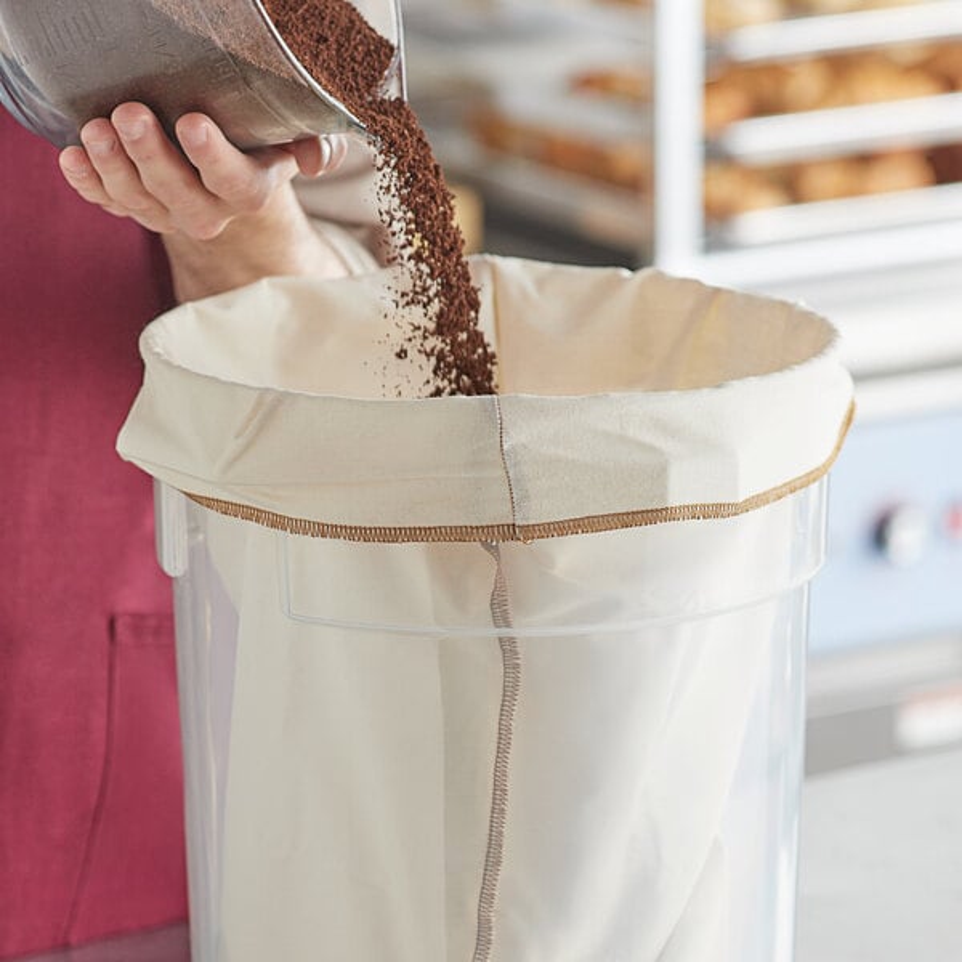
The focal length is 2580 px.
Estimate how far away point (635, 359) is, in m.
1.520
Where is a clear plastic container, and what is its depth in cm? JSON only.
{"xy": [494, 739], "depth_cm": 120.5}
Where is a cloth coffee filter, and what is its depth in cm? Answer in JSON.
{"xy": [517, 451], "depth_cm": 114.4}
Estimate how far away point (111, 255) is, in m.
1.654
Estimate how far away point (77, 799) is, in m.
1.697
